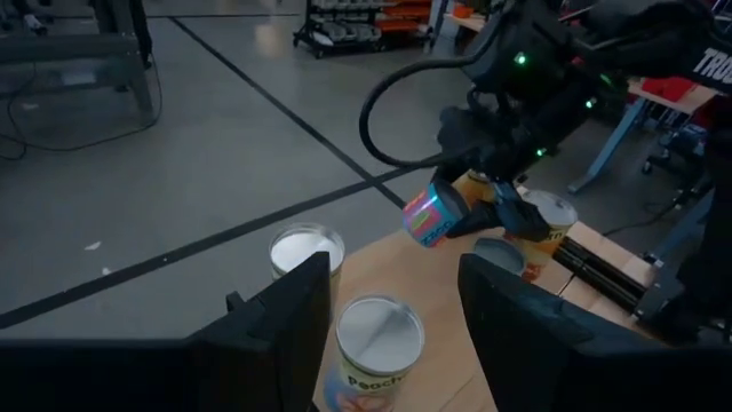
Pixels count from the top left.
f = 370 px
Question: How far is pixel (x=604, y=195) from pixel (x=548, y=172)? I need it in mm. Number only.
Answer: 420

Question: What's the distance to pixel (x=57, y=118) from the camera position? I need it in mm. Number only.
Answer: 2307

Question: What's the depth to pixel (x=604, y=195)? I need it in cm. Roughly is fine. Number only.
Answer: 272

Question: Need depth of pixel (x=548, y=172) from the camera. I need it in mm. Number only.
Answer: 2848

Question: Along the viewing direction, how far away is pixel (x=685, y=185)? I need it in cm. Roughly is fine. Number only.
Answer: 284

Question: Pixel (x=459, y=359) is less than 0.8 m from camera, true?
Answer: Yes

